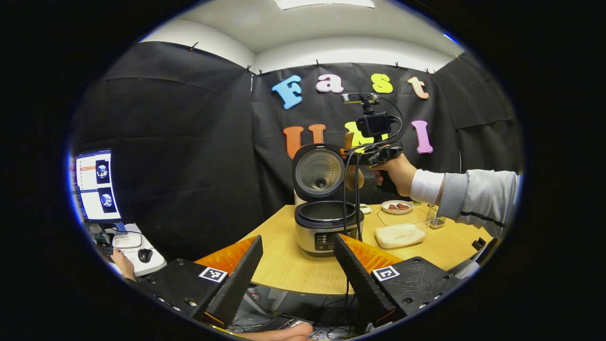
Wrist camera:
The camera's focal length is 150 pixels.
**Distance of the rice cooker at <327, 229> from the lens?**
0.381 meters.

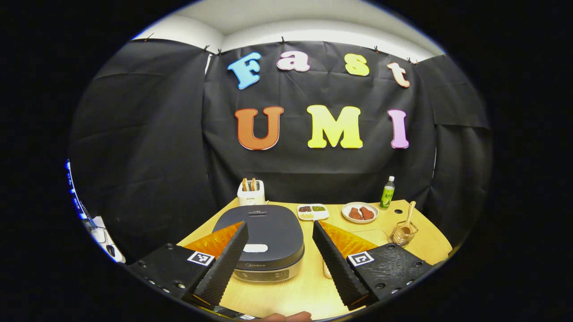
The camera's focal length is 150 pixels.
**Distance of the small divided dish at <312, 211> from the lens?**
0.663 meters.

